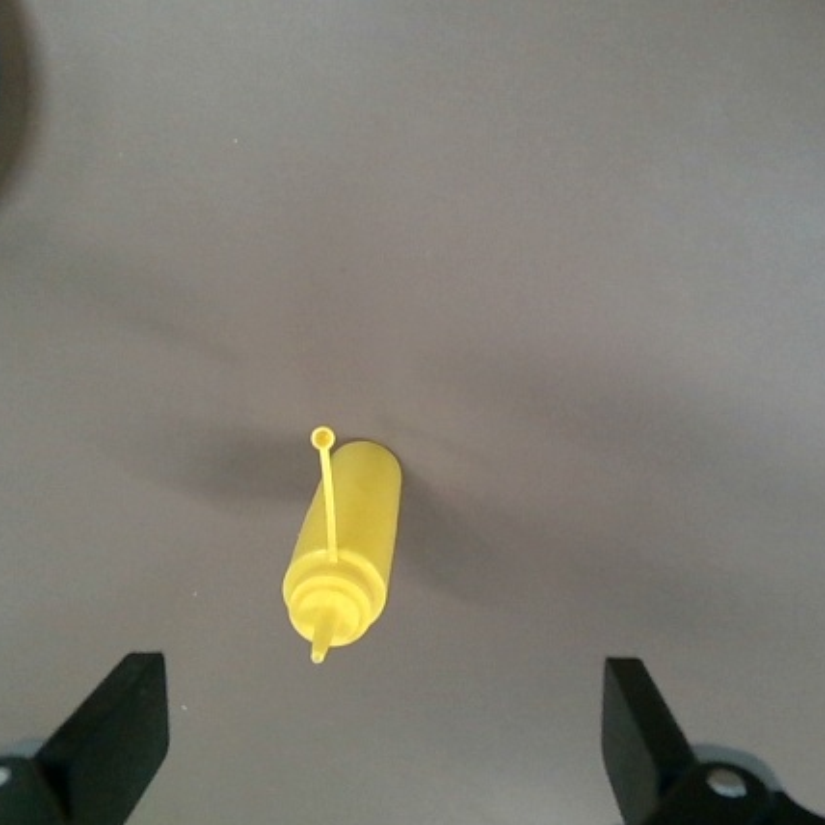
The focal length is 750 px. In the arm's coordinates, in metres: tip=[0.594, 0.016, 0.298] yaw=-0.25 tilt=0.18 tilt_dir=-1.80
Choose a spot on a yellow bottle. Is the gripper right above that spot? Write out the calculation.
Yellow bottle: pixel (340, 556)
Spot straight below the gripper: (414, 355)
Offset right in the image ≈ -0.033 m
Offset up in the image ≈ -0.061 m
Image right, in the arm's axes = (cos(yaw), sin(yaw)) = (cos(-0.25), sin(-0.25)) = (0.969, -0.247)
Image up, in the arm's axes = (-sin(yaw), cos(yaw)) = (0.247, 0.969)
Move = offset right * image right + offset up * image up = -0.033 * (0.969, -0.247) + (-0.061) * (0.247, 0.969) = (-0.047, -0.051) m
Goal = tip + move = (0.594, 0.016) + (-0.047, -0.051) = (0.547, -0.035) m
Distance to move = sqrt((-0.047)^2 + (-0.051)^2) = 0.069 m
Lined up (within 0.02 m)? 0.069 >= 0.02, so no
